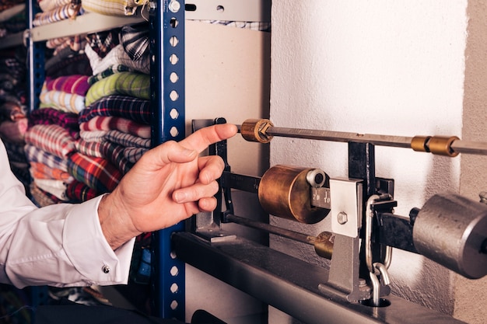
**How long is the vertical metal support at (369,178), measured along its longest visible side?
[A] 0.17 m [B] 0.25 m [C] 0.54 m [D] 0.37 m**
[A] 0.17 m

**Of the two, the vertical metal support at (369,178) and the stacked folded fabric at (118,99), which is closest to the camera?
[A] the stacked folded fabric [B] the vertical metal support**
[B] the vertical metal support

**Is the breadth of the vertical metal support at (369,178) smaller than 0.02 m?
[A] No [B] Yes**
[A] No

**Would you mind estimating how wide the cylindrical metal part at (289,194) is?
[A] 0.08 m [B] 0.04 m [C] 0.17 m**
[A] 0.08 m

